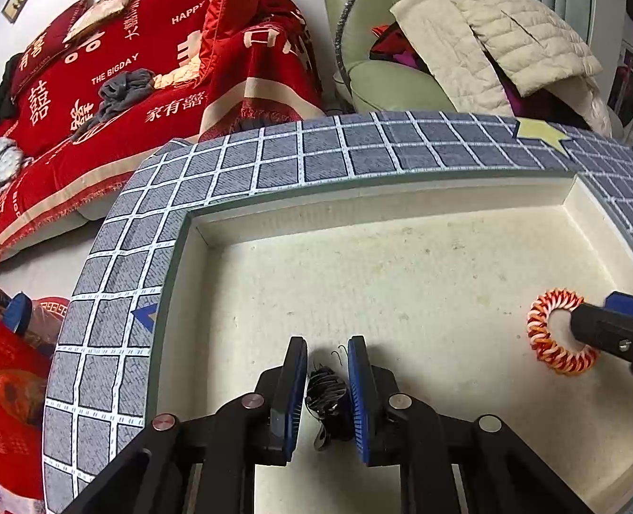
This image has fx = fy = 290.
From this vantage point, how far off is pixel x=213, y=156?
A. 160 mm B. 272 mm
B. 272 mm

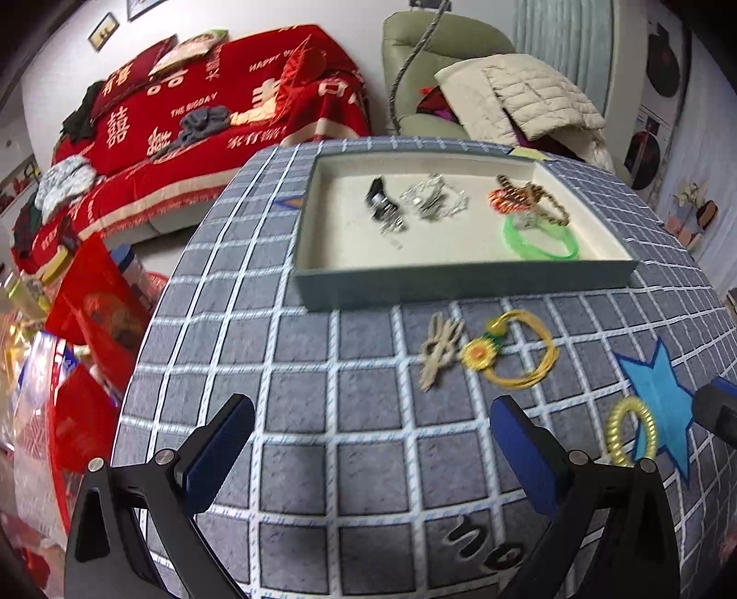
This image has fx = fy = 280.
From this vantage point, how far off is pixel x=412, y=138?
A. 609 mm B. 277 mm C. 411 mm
C. 411 mm

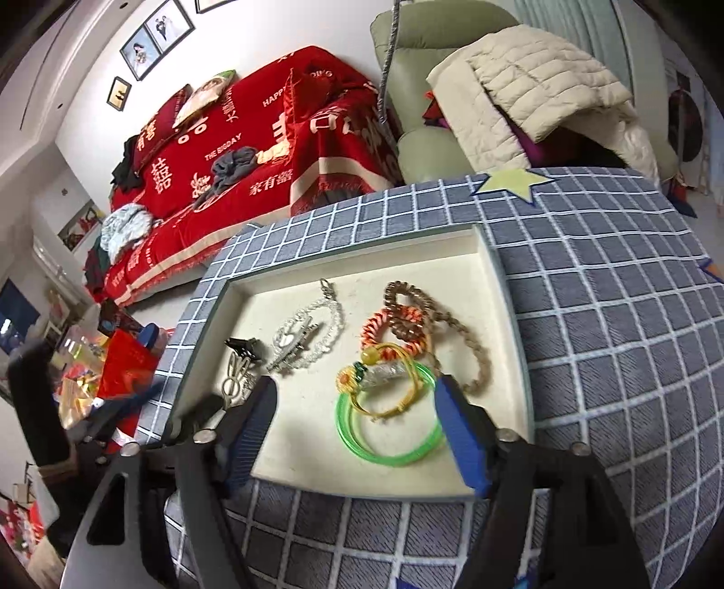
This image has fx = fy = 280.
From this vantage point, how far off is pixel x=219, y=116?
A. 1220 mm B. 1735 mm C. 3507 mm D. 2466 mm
A. 1220 mm

